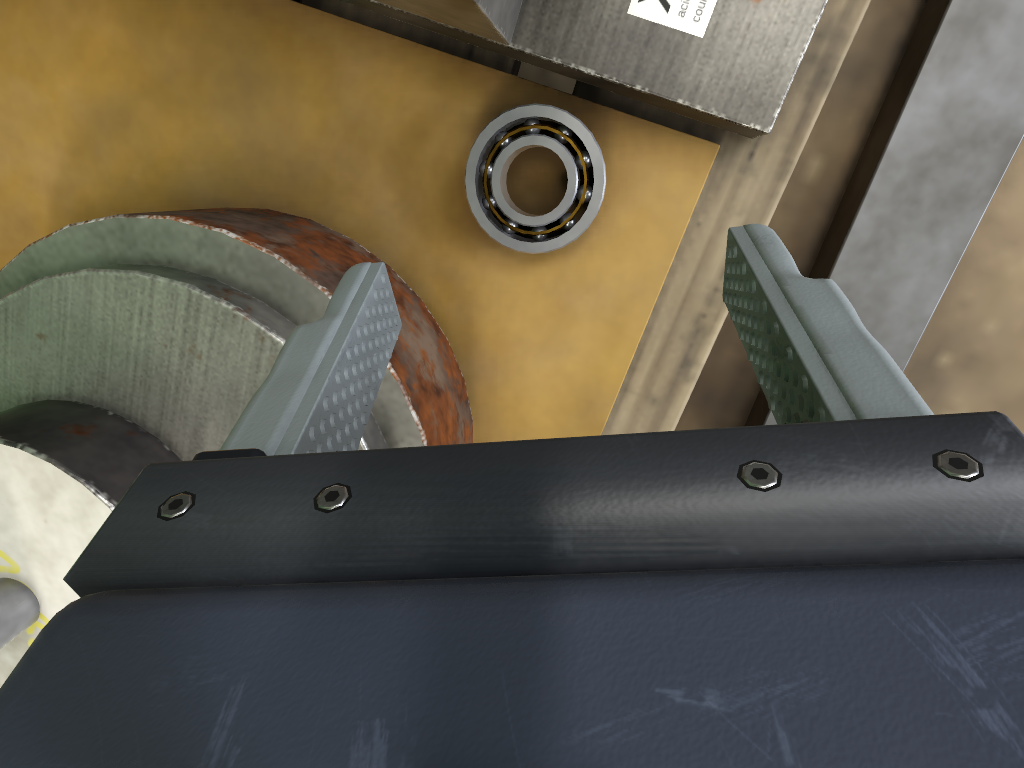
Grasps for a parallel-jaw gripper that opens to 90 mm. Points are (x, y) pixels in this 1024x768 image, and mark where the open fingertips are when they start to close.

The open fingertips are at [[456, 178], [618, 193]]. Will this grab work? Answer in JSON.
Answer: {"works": true}

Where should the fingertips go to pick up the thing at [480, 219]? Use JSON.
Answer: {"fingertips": [[533, 266], [540, 85]]}

